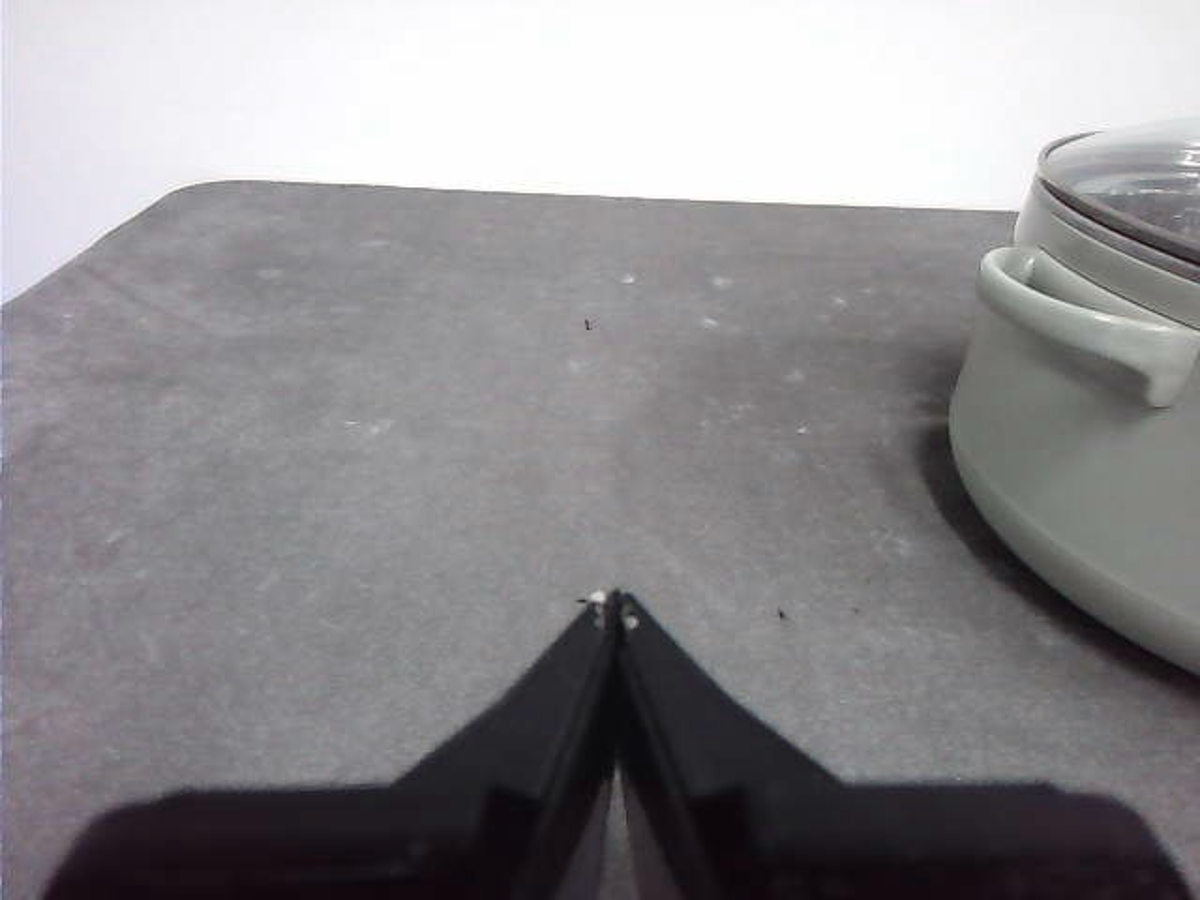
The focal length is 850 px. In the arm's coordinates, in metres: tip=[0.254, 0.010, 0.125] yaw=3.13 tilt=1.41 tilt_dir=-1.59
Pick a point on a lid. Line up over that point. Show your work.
Lid: pixel (1155, 182)
Going straight down, the gripper lands: below the image
Gap right in the image ~ 0.234 m
Gap up in the image ~ 0.277 m
Image right, in the arm's axes = (cos(yaw), sin(yaw)) = (cos(3.13), sin(3.13)) = (-1.000, 0.012)
Image up, in the arm's axes = (-sin(yaw), cos(yaw)) = (-0.012, -1.000)
Move = gap right * image right + gap up * image up = 0.234 * (-1.000, 0.012) + 0.277 * (-0.012, -1.000) = (-0.237, -0.274) m
Target = tip + move = (0.254, 0.010) + (-0.237, -0.274) = (0.017, -0.264) m
Length of the move = sqrt((-0.237)**2 + (-0.274)**2) = 0.362 m
Lined up to begin with (within 0.02 m)? 0.362 >= 0.02, so no
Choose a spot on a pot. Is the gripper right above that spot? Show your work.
Pot: pixel (1077, 394)
Going straight down, the gripper lands: below the image
Gap right in the image ~ 0.151 m
Gap up in the image ~ 0.149 m
Image right, in the arm's axes = (cos(yaw), sin(yaw)) = (cos(3.13), sin(3.13)) = (-1.000, 0.012)
Image up, in the arm's axes = (-sin(yaw), cos(yaw)) = (-0.012, -1.000)
Move = gap right * image right + gap up * image up = 0.151 * (-1.000, 0.012) + 0.149 * (-0.012, -1.000) = (-0.153, -0.147) m
Target = tip + move = (0.254, 0.010) + (-0.153, -0.147) = (0.101, -0.137) m
Length of the move = sqrt((-0.153)**2 + (-0.147)**2) = 0.212 m
Lined up (within 0.02 m)? 0.212 >= 0.02, so no
